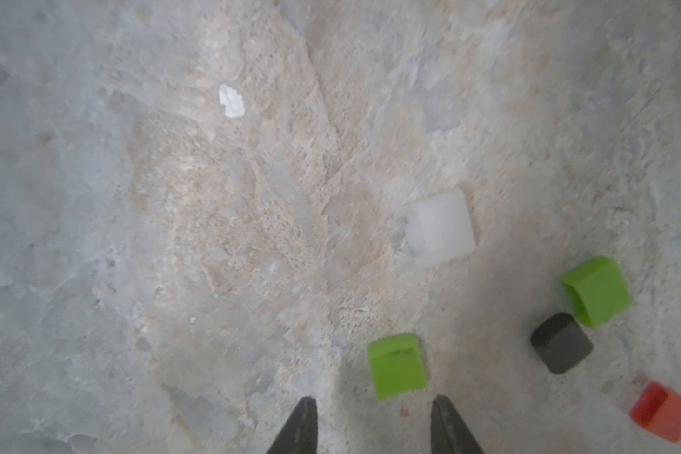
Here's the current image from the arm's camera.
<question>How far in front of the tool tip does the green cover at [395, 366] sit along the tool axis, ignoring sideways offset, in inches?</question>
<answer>0.6 inches.</answer>
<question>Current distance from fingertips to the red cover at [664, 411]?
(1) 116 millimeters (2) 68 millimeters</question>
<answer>1</answer>
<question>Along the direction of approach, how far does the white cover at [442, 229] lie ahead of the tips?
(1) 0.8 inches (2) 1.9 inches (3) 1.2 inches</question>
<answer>3</answer>
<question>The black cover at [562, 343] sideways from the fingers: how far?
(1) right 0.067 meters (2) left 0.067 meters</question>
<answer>1</answer>
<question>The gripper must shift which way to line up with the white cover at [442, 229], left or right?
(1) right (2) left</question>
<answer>1</answer>
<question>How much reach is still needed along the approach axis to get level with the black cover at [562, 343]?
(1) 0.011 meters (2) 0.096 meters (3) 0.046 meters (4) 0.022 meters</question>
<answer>4</answer>
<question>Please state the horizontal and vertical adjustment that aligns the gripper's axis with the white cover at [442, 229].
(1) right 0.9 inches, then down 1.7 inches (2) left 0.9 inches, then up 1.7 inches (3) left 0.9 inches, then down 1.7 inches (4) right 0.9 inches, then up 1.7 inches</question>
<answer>4</answer>
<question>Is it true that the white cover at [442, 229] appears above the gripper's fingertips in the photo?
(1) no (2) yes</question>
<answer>2</answer>
